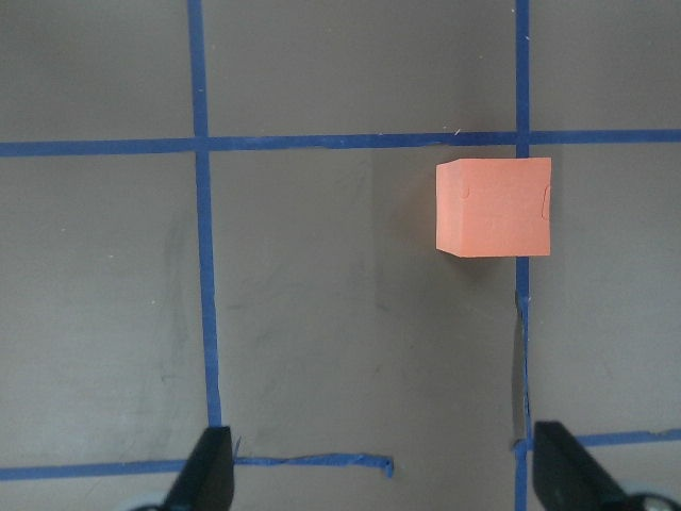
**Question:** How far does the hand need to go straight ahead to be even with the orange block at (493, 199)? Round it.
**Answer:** The orange block at (493, 199): 0.16 metres.

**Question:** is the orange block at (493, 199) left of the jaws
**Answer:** no

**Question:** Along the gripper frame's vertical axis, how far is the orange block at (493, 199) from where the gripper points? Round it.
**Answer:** You'd move 0.08 metres up.

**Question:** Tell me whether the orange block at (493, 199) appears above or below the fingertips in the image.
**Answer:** In the image, the orange block at (493, 199) is above the fingertips.

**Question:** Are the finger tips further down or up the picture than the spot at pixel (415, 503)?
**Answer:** The finger tips are further up in the picture.

